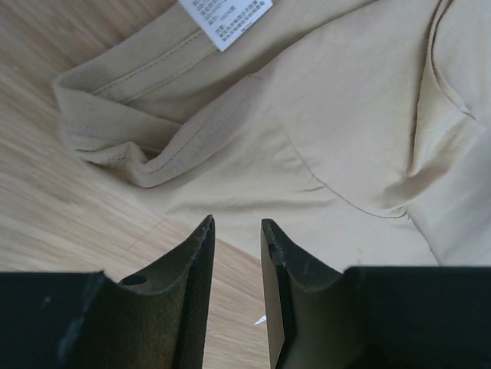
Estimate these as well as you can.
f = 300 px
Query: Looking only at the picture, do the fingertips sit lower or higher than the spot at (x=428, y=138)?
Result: lower
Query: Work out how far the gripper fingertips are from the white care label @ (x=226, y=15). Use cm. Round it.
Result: 9
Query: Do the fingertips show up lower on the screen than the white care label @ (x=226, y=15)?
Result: yes
